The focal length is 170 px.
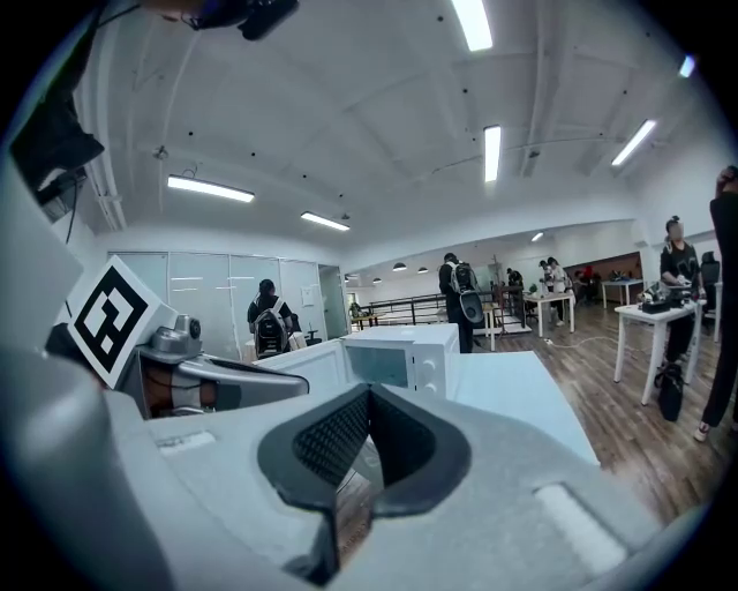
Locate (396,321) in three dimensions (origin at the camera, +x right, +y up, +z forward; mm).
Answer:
(643, -664, 4506)

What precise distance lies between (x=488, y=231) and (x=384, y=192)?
2459mm

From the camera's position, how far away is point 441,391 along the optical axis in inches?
17.75

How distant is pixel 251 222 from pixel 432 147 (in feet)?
12.613

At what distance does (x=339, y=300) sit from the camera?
201.60 inches

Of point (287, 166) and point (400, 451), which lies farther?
point (287, 166)

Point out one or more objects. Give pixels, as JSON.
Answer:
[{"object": "microwave", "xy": [397, 356]}]

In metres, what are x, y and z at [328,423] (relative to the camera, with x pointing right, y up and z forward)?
(-0.019, -0.056, 0.065)

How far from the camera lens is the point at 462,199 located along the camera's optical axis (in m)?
3.387

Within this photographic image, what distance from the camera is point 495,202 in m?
3.064

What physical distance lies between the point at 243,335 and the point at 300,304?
1445 millimetres

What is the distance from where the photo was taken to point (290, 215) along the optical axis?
383.2 cm

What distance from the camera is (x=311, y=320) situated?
412.9cm

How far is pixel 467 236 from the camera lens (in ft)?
11.476

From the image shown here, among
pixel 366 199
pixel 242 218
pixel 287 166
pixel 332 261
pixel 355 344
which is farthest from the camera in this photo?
pixel 332 261

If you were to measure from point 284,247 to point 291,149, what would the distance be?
7.180 feet

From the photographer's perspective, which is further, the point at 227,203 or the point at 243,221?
the point at 243,221

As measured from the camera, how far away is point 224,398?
87 mm
